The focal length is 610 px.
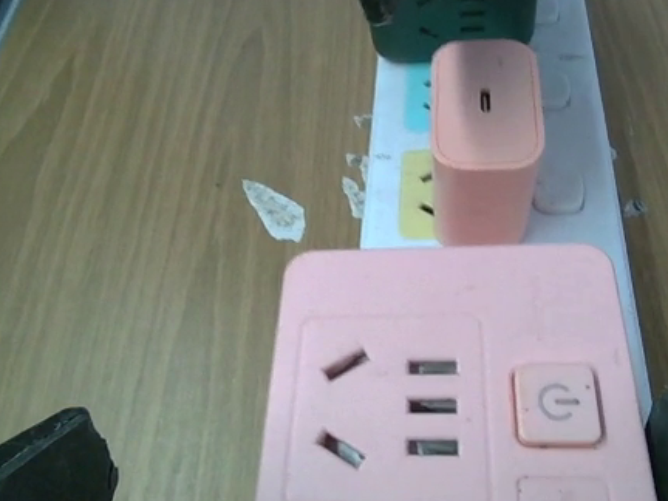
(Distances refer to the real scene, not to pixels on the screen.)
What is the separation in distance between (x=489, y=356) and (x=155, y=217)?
0.172 m

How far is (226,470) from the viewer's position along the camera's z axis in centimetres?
18.5

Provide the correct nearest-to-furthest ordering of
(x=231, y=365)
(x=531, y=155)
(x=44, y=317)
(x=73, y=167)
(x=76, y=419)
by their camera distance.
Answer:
(x=76, y=419), (x=531, y=155), (x=231, y=365), (x=44, y=317), (x=73, y=167)

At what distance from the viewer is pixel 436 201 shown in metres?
0.159

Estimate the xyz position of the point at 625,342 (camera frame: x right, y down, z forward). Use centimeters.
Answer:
(4.7, 1.5, 9.4)

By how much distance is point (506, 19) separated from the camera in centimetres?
19.3

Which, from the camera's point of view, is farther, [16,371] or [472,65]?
[16,371]

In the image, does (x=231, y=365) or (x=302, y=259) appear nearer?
(x=302, y=259)

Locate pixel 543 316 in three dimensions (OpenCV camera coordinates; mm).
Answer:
(35, 11, 98)

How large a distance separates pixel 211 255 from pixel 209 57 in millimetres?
107

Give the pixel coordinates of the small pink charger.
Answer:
(489, 138)

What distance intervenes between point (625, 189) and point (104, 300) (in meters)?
0.191

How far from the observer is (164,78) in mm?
278

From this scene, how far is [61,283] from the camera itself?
230mm

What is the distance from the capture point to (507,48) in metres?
0.154

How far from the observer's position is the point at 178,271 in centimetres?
22.4

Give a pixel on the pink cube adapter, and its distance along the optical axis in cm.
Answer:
(443, 433), 9.2 cm

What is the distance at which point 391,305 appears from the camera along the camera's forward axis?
0.343ft
